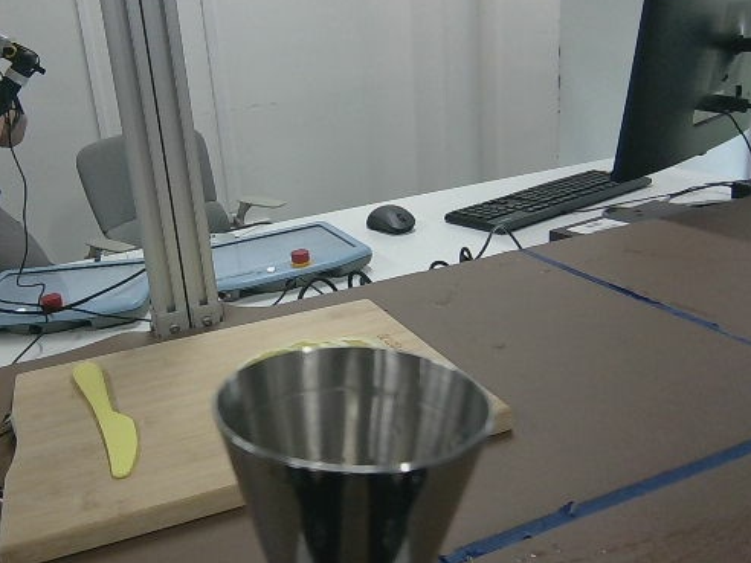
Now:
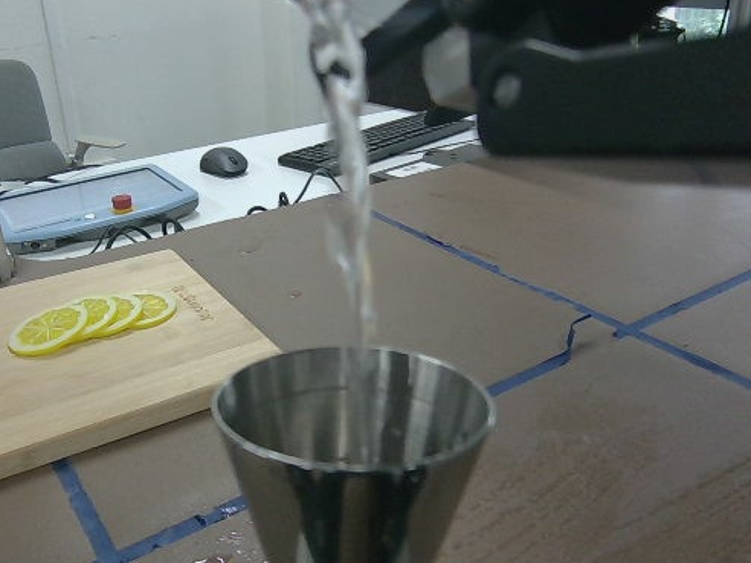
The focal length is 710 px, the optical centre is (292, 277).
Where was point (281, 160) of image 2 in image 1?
[448, 218]
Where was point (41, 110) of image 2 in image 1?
[209, 173]
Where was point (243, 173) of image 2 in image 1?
[411, 230]
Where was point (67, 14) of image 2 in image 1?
[234, 85]
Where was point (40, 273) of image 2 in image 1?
[247, 318]
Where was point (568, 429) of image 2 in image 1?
out of view
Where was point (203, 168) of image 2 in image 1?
[370, 225]
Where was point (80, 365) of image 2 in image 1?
hidden
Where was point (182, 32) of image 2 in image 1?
[338, 98]
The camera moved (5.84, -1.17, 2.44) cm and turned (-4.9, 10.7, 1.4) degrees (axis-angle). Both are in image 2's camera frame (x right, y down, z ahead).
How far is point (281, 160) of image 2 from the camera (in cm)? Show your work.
Match in image 1: (448, 218)
Lens distortion: small
With the camera's turn undone = (448, 218) rotated by (4.9, -10.7, -1.4) degrees = (312, 156)
Shift in x = 312 - 281 = 31 px
Pixels from centre = 312 - 292 = 20 px
Depth = (focal length · move right - pixels from centre · move ahead) / shift = (710 · 5.84 - 20 · 2.44) / 31 = (4146.4 - 48.8) / 31 = 4097.6 / 31 = 132.2 cm
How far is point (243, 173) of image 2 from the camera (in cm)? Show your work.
Match in image 1: (411, 230)
Lens distortion: small
With the camera's turn undone = (411, 230) rotated by (4.9, -10.7, -1.4) degrees = (276, 168)
Shift in x = 276 - 243 = 33 px
Pixels from centre = 276 - 292 = -16 px
Depth = (focal length · move right - pixels from centre · move ahead) / shift = (710 · 5.84 - (-16) · 2.44) / 33 = (4146.4 - (-39.04)) / 33 = 4185.44 / 33 = 126.8 cm
